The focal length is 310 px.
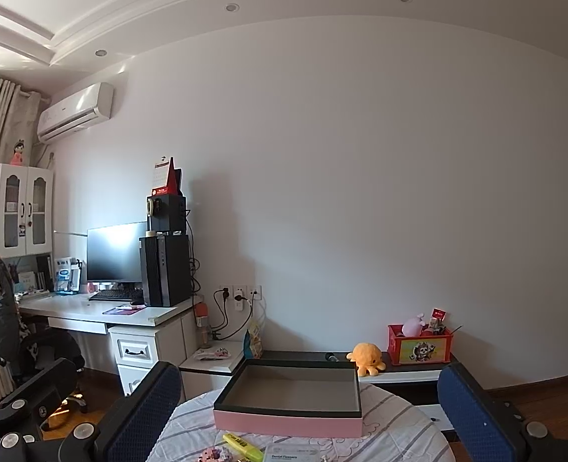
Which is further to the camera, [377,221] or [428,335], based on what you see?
[377,221]

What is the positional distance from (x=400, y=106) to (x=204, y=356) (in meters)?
1.832

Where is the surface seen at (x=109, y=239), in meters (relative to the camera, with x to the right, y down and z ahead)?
(-1.132, 0.016, 1.764)

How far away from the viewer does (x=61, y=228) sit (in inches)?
81.11

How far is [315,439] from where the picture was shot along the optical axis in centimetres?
46.4

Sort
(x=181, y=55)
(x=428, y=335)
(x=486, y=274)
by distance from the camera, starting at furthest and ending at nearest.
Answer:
(x=181, y=55) → (x=486, y=274) → (x=428, y=335)

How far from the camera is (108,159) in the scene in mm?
1988

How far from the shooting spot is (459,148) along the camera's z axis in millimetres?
1615

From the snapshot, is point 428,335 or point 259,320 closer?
point 428,335

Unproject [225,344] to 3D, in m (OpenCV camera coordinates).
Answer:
(-0.348, 0.653, 1.688)

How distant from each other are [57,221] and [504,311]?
3375mm

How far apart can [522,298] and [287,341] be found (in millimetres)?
1542

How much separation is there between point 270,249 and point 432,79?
1507 mm

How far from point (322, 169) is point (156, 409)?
1.722 metres

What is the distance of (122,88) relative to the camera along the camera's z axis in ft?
6.598

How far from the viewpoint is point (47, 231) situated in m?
2.038

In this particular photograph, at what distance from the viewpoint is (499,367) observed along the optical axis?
149.1cm

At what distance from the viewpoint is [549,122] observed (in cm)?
149.5

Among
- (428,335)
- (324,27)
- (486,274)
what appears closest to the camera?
(428,335)

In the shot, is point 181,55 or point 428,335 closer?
point 428,335

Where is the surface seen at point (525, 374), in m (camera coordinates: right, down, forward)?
(1.654, 0.920, 1.448)

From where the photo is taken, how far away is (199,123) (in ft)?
6.149

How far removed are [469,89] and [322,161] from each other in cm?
114.0
